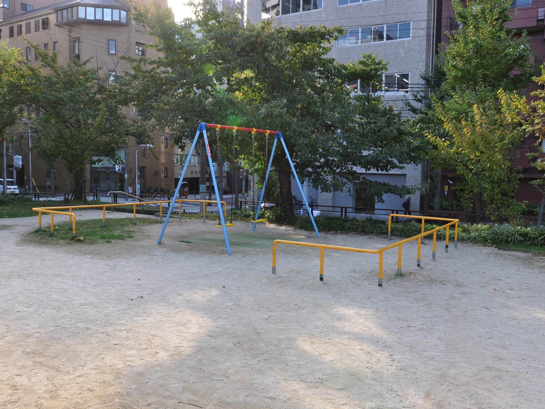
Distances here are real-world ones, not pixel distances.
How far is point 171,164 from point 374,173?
103 ft

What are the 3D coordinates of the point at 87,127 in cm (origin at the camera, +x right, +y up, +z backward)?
(-1033, 430, -2526)

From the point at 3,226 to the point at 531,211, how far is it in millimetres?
27054

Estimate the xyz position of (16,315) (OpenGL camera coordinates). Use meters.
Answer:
(-3.87, -1.68, -6.89)

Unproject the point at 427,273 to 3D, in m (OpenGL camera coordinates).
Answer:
(3.57, -1.60, -10.40)

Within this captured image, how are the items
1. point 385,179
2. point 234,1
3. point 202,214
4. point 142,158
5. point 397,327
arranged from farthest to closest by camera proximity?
point 234,1
point 142,158
point 385,179
point 202,214
point 397,327

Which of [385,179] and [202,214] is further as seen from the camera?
[385,179]

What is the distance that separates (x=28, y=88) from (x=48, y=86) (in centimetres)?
104

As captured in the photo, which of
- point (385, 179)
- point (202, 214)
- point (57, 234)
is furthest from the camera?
point (385, 179)

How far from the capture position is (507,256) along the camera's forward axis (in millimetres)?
12966

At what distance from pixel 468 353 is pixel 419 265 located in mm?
5520

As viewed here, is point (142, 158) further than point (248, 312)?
Yes

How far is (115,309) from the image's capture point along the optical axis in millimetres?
7330

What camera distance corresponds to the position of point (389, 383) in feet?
16.1

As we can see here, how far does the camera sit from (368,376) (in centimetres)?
506

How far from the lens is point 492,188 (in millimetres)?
15645

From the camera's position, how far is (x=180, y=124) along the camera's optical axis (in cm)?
1689

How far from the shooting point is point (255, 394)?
460 centimetres

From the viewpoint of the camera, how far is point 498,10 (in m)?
20.0

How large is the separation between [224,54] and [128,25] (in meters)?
38.0

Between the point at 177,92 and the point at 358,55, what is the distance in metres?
16.8

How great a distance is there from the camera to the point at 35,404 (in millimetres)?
4343

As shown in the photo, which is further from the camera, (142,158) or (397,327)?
(142,158)
